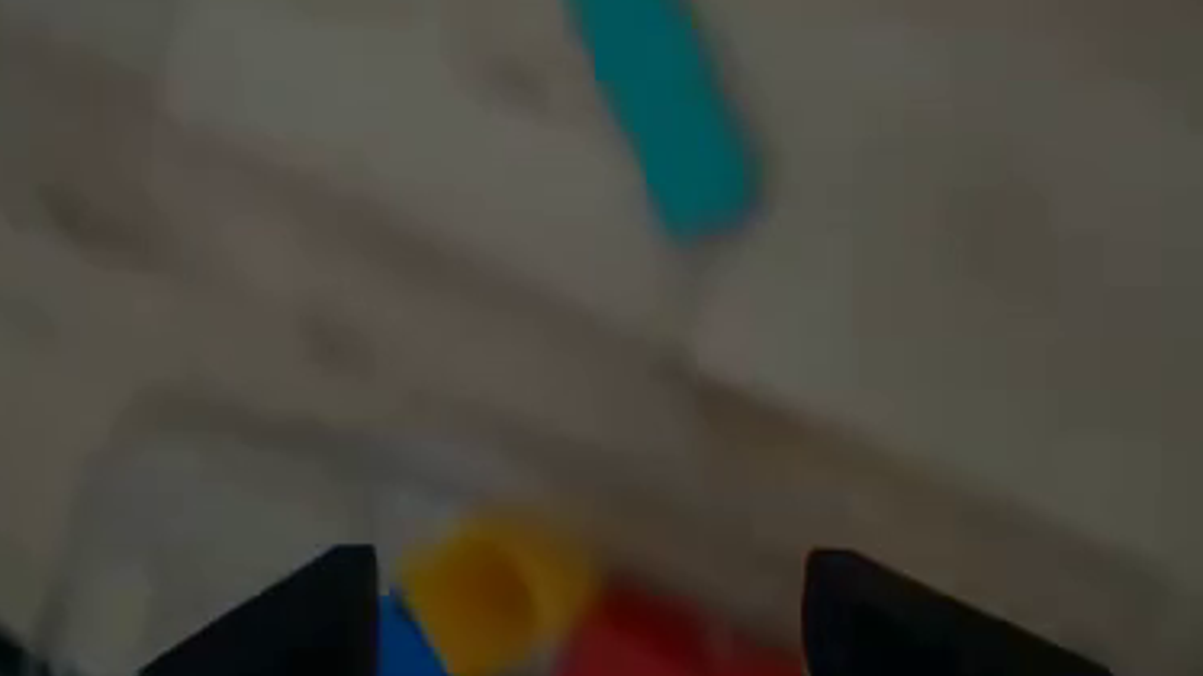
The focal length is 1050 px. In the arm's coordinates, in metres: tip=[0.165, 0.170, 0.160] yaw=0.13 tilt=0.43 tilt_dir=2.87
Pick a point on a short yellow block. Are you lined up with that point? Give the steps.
Short yellow block: pixel (503, 584)
Going straight down, the gripper lands at: (808, 355)
Offset right in the image ≈ -0.058 m
Offset up in the image ≈ -0.049 m
Image right, in the arm's axes = (cos(yaw), sin(yaw)) = (cos(0.13), sin(0.13)) = (0.992, 0.130)
Image up, in the arm's axes = (-sin(yaw), cos(yaw)) = (-0.130, 0.992)
Move = offset right × image right + offset up × image up = -0.058 × (0.992, 0.130) + (-0.049) × (-0.130, 0.992) = (-0.051, -0.056) m
New position = tip + move = (0.165, 0.170) + (-0.051, -0.056) = (0.114, 0.114) m
Distance to move = √((-0.051)² + (-0.056)²) = 0.076 m
Lined up (within 0.02 m)? 0.076 ≥ 0.02, so no
